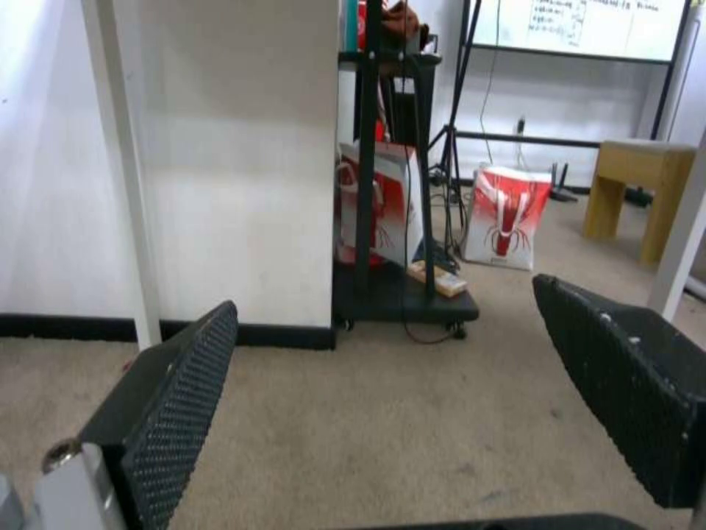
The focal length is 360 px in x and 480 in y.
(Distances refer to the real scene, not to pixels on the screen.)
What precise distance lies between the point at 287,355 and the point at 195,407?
2.785 feet

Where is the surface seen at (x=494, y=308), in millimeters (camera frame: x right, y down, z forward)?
(473, 97, 1218)

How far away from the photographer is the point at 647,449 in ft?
0.25

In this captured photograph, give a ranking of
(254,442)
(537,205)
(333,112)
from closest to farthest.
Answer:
(254,442) < (333,112) < (537,205)

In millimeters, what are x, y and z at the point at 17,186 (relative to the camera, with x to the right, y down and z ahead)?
(-781, -145, 803)

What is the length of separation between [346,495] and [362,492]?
0.03 metres

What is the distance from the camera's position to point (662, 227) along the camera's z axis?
1.68 meters

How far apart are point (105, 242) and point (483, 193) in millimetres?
1303

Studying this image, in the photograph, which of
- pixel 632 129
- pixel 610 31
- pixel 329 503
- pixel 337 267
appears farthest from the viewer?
pixel 632 129

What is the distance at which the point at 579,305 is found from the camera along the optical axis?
9.5 cm

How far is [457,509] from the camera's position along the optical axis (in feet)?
1.98

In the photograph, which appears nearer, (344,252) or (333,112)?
(333,112)

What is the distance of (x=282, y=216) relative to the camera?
85.3 cm

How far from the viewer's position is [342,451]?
687 millimetres

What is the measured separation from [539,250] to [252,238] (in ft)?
4.79

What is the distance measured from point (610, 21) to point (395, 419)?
2.81 m

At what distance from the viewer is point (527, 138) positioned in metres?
2.68

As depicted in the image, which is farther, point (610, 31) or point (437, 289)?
point (610, 31)

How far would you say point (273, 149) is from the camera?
2.650ft

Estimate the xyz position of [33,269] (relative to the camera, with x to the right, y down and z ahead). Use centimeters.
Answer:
(-79.8, -0.2, 86.1)

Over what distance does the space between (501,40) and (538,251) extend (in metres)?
1.30

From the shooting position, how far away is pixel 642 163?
1697mm

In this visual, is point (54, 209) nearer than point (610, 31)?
Yes
